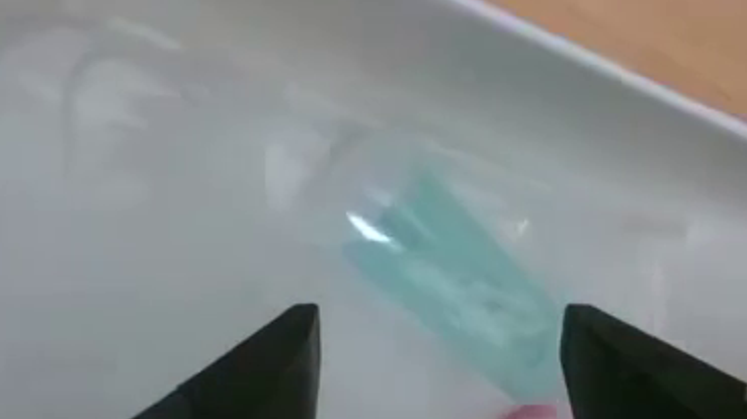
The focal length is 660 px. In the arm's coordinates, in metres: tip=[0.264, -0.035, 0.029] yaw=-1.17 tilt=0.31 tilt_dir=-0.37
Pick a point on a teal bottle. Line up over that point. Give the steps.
Teal bottle: pixel (456, 284)
Spot straight below the gripper: (399, 272)
Error right in the image ≈ 0.014 m
Error up in the image ≈ -0.004 m
Image right, in the arm's axes = (cos(yaw), sin(yaw)) = (cos(-1.17), sin(-1.17)) = (0.390, -0.921)
Image up, in the arm's axes = (-sin(yaw), cos(yaw)) = (0.921, 0.390)
Move = error right · image right + error up · image up = 0.014 · (0.390, -0.921) + (-0.004) · (0.921, 0.390) = (0.002, -0.014) m
Goal = tip + move = (0.264, -0.035) + (0.002, -0.014) = (0.266, -0.049) m
Length of the move = √(0.002² + (-0.014)²) = 0.014 m
Lined up before moving (within 0.02 m)? 0.014 < 0.02, so yes
